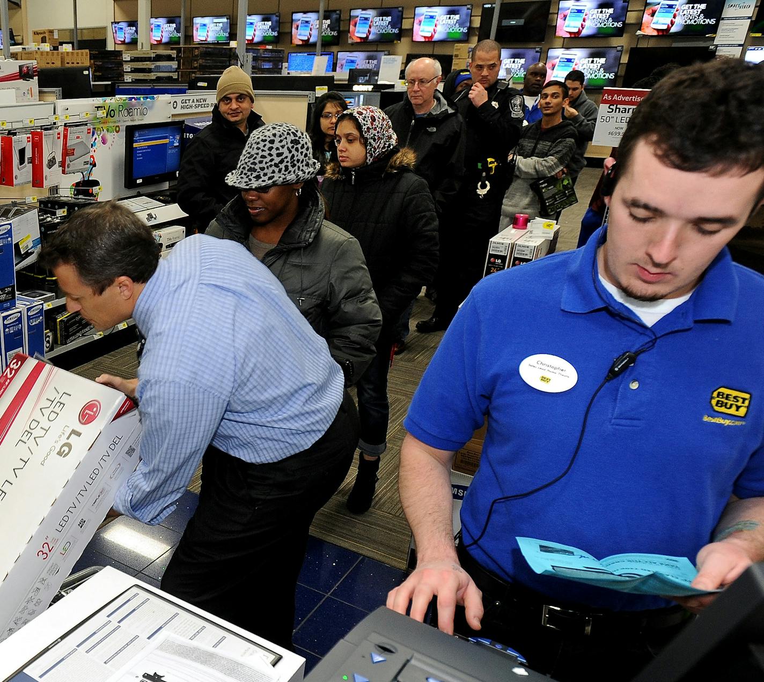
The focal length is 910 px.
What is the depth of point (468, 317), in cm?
175.1
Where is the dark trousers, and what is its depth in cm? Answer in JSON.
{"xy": [258, 529], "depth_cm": 221.2}
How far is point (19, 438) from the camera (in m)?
2.057
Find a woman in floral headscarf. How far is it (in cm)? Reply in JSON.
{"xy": [388, 253], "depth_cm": 315.5}
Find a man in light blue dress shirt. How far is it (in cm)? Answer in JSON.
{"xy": [218, 407], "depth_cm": 199.4}
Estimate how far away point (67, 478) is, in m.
1.958
